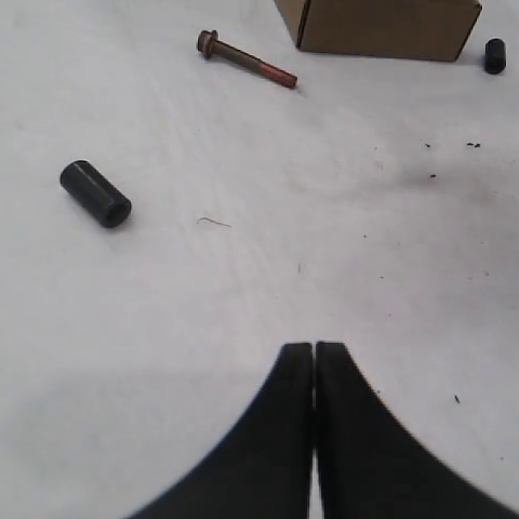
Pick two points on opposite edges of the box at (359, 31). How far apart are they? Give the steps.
Actual span ~ 15.4 cm
Endpoints: (288, 31), (471, 31)
Apparent span = 471 - 288 = 183 px
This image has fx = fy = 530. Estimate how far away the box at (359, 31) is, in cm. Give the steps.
Depth = focal length * actual span / apparent span = 530 * 15.4 / 183 = 44.6 cm
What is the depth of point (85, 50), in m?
0.355
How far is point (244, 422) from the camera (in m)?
0.083
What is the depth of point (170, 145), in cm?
31.5
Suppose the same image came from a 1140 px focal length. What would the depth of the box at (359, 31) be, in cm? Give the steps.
Depth = focal length * actual span / apparent span = 1140 * 15.4 / 183 = 95.9 cm
